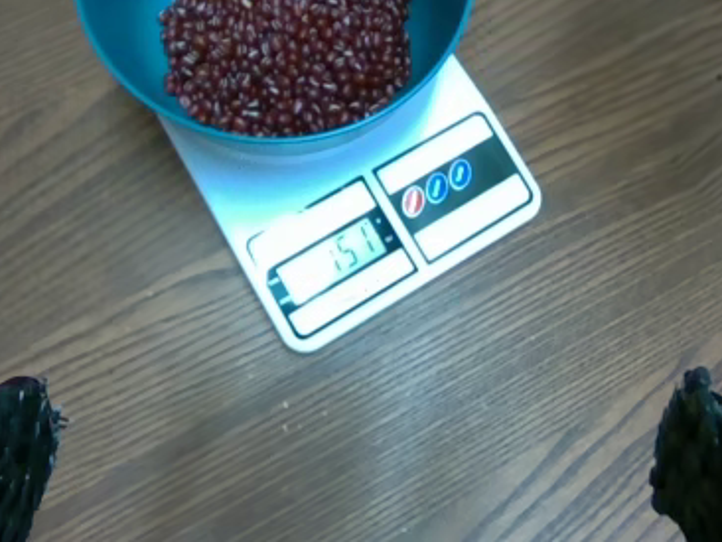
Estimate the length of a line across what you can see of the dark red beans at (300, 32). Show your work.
Real size ≈ 12.0 cm
Edge pixels: (162, 32), (407, 32)
Size in the image = 407 − 162 = 245 px
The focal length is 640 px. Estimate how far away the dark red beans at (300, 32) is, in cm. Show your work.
Distance from the camera = focal length × real size / size in the image = 640 × 12.0 / 245 = 31.3 cm
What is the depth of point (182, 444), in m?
0.304
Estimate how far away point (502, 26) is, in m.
0.381
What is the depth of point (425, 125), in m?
0.335
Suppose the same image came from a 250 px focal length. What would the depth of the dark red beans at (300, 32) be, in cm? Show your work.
Distance from the camera = focal length × real size / size in the image = 250 × 12.0 / 245 = 12.2 cm
